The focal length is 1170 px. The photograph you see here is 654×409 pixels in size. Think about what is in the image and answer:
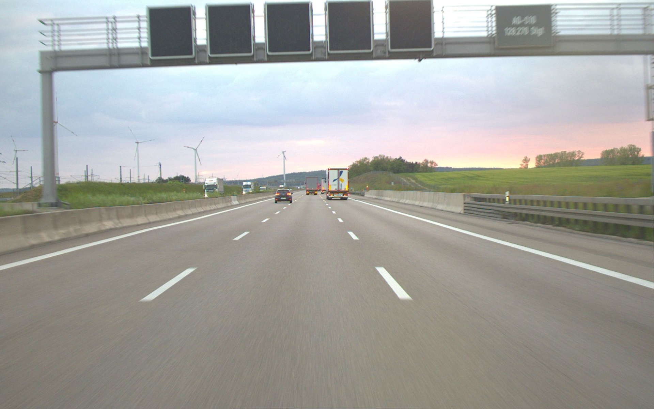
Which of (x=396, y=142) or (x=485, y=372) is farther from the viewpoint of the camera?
(x=396, y=142)

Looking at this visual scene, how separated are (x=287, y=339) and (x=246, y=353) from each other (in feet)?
4.06

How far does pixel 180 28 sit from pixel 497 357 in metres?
26.5

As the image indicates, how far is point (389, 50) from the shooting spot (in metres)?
36.4

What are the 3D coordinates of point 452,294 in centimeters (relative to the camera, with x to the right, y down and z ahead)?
(196, 144, 1796)

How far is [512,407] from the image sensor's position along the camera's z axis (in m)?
8.58

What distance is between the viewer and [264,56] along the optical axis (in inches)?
1415

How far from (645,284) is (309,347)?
972 centimetres

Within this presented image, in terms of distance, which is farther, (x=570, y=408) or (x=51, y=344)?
(x=51, y=344)

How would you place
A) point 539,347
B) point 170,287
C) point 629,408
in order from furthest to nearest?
point 170,287 → point 539,347 → point 629,408

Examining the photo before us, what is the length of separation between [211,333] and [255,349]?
4.36 ft

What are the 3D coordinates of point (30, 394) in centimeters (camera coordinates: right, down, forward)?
(-232, 152, 920)

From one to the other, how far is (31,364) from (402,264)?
15076 mm

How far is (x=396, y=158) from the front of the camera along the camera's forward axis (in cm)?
3646

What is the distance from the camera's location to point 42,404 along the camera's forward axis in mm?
8691

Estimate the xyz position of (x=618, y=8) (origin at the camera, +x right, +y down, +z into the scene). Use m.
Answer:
(9.16, -5.94, 36.43)

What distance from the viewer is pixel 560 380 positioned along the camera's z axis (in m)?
9.93

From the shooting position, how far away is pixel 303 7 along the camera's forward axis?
118 feet

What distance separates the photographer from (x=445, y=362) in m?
10.9

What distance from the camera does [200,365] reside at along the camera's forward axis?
10687 mm

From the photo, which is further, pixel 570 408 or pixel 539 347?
pixel 539 347

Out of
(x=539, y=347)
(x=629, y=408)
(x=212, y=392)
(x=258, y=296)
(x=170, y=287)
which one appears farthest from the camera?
(x=170, y=287)

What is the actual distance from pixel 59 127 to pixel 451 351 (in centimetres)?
2694
